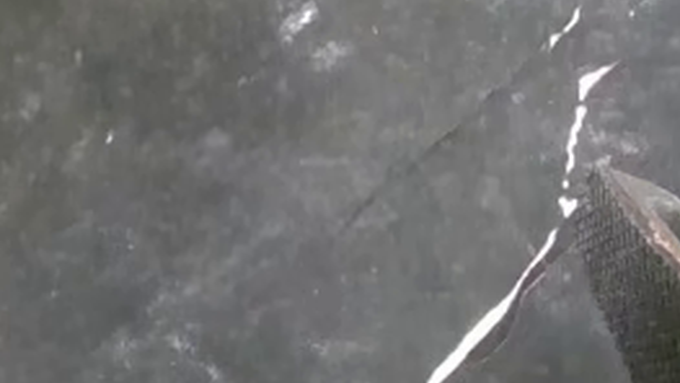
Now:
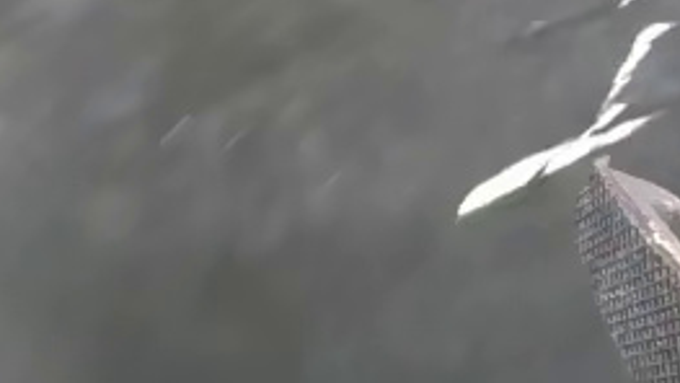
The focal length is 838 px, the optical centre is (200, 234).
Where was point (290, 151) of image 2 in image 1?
out of view
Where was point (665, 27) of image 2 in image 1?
[603, 67]
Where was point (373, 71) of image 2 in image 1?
[264, 260]
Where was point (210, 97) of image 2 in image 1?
[64, 375]
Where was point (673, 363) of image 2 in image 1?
on the gripper
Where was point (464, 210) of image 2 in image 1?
out of view
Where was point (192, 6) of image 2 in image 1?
out of view
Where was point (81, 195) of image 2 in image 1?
out of view
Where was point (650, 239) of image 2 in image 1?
on the gripper
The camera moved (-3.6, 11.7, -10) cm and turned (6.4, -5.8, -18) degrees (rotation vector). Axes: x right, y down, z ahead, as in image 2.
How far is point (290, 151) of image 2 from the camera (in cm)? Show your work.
Match in image 1: out of view, so can't triangulate
Depth by eye ≈ 34.7 cm
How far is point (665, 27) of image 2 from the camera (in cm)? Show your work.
Match in image 1: (603, 67)
Lens distortion: small
Without the rotation = (603, 67) rotated by (-6.4, 5.8, 18) degrees = (728, 306)
Disparity in y = 306 − 27 = 279 px
Pixels from centre = 306 − 234 = 72 px
Depth = (focal length × move down − pixels from centre × move ahead) ÷ disparity = (838 × 11.7 − 72 × (-10)) ÷ 279 = (9804.6 − (-720)) ÷ 279 = 10524.6 ÷ 279 = 37.7 cm
